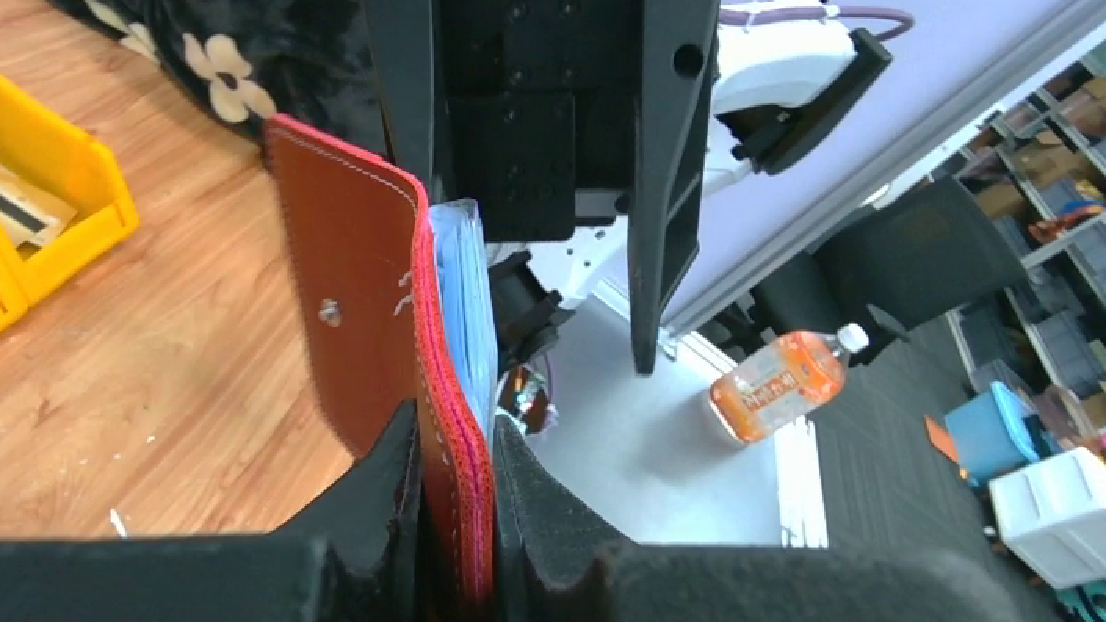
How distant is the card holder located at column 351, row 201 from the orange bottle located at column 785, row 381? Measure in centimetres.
Looks like 80.1 cm.
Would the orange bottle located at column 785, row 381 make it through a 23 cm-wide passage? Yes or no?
yes
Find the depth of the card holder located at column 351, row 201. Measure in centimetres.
Around 15.2 cm.
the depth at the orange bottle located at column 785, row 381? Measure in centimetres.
Roughly 82.9 cm.
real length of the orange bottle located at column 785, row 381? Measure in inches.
About 8.0 in, I think.
